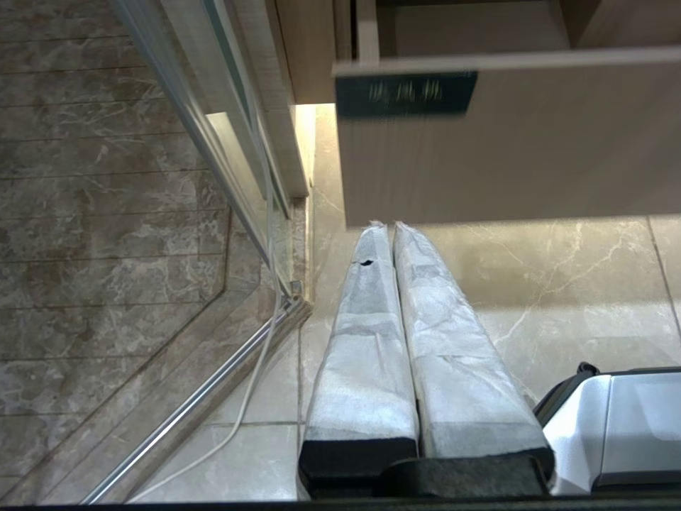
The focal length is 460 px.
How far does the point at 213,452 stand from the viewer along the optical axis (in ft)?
1.996

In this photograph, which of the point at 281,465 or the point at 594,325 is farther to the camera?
the point at 594,325

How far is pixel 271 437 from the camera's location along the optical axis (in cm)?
61.4

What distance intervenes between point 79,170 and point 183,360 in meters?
0.377

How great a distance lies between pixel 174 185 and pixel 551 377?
653mm

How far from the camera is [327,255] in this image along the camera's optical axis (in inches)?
28.70

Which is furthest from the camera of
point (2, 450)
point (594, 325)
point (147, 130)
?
point (147, 130)

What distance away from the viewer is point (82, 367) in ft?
2.062

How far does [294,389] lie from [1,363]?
0.406 m

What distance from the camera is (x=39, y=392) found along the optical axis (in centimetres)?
61.8

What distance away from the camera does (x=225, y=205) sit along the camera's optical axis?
29.23 inches

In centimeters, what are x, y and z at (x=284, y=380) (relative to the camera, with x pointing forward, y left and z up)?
(64.9, 8.2, -17.6)

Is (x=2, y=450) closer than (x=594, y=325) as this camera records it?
Yes

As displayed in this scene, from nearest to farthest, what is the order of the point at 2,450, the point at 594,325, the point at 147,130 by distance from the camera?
1. the point at 2,450
2. the point at 594,325
3. the point at 147,130

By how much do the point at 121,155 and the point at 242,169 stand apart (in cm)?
48.0

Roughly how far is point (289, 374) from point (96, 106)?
576 mm

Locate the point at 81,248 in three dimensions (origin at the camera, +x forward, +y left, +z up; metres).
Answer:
(0.705, 0.399, 0.011)

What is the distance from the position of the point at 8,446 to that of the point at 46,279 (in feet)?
0.751

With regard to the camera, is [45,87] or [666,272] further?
[45,87]

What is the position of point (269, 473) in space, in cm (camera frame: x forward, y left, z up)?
(59.5, 9.4, -28.3)

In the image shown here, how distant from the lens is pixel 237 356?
630 millimetres

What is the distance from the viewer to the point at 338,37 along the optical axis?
1.612ft

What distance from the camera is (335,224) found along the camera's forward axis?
0.749 metres
